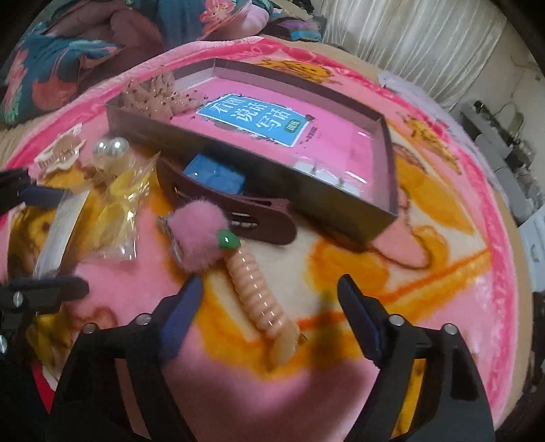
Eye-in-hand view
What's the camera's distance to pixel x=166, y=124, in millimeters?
The camera is 136 millimeters from pixel x=166, y=124.
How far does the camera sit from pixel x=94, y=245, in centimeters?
Close to 10.2 centimeters.
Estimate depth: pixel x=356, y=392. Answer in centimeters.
Somewhere near 9.0 centimeters.
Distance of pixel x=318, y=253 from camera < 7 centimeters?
no
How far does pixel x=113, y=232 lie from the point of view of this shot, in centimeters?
Around 10.2 centimeters.
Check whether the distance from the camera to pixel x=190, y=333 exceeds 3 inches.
yes
